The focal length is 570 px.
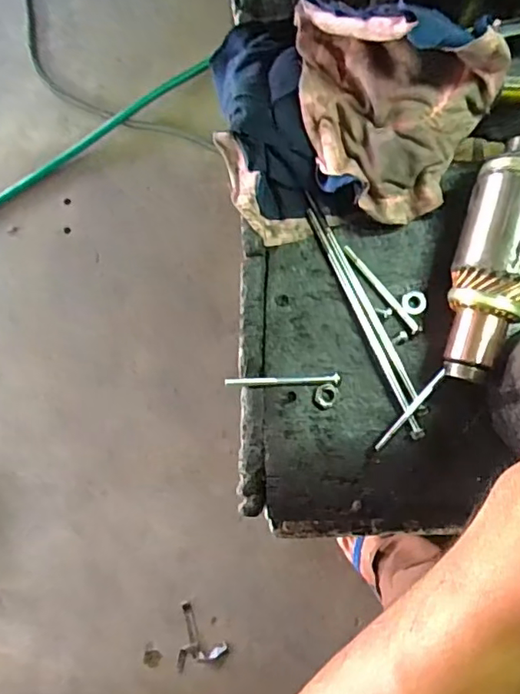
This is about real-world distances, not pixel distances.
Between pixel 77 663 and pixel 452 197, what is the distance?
126.3cm

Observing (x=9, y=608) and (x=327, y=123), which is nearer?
(x=327, y=123)

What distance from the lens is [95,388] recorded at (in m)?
1.32

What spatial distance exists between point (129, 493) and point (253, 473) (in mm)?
937

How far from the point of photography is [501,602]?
167mm

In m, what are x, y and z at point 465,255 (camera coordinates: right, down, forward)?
(0.139, -0.061, 0.379)

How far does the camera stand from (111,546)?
48.04 inches

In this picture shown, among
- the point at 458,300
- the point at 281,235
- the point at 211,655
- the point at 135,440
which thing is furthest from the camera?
the point at 135,440

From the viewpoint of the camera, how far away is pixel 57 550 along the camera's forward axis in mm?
1215

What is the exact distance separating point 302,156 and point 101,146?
105.1 cm

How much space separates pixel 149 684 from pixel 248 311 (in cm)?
112.9

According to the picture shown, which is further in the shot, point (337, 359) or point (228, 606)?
point (228, 606)

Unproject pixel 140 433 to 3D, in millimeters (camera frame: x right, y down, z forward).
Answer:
(-275, 200, 1310)

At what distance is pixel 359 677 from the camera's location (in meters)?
0.21

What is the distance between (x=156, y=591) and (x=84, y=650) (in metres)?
0.20

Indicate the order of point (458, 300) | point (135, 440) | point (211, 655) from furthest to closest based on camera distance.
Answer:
point (135, 440) → point (211, 655) → point (458, 300)

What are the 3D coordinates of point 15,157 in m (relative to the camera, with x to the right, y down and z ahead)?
(-0.573, -0.442, 1.392)

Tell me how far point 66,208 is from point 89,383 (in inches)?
16.06

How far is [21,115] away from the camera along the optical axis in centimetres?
140.3

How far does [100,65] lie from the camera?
1424 mm

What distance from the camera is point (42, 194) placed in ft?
4.47

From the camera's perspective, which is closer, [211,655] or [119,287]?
[211,655]

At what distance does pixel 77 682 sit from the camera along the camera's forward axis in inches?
48.02
